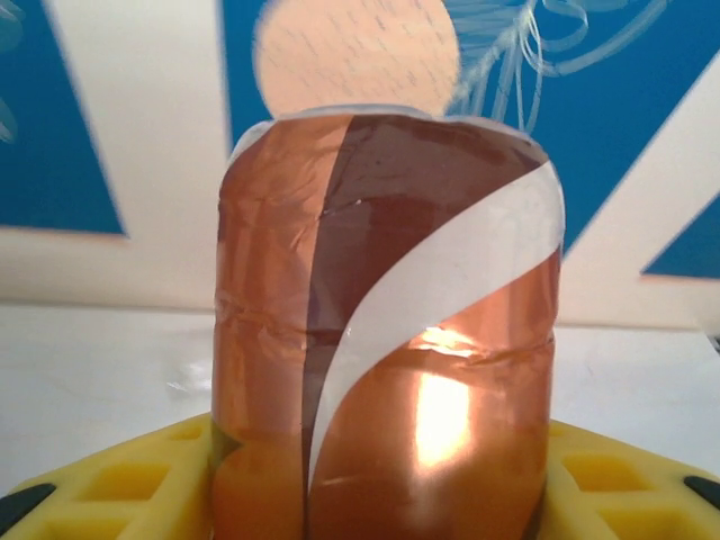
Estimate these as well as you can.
more remote of point x=433, y=262 and point x=69, y=132 ... Point x=69, y=132.
nearest to cam (point x=28, y=311|point x=320, y=496) ... Point x=320, y=496.
point x=232, y=494 range from camera ... 6.6 cm.
measured depth of point x=262, y=356 ... 6.4 cm.
spatial distance point x=433, y=262 to point x=262, y=356 ... 2.8 cm.
point x=288, y=169 depth from viewpoint ... 6.6 cm.
